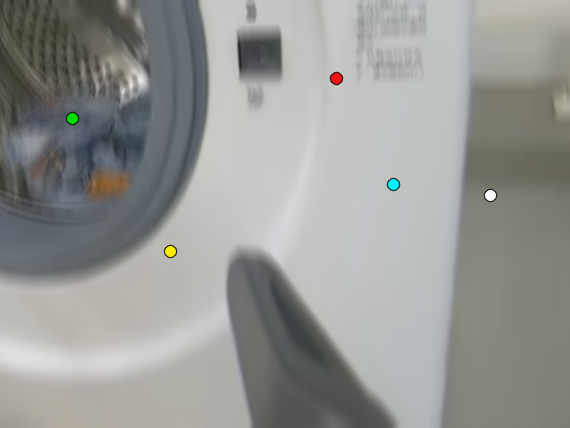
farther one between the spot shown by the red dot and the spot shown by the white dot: The spot shown by the white dot.
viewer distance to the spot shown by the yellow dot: 43.2 cm.
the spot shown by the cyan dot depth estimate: 36.0 cm.
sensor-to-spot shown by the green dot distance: 52.9 cm.
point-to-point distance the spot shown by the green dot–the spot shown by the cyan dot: 28.1 cm.
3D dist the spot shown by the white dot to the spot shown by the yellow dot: 80.6 cm.
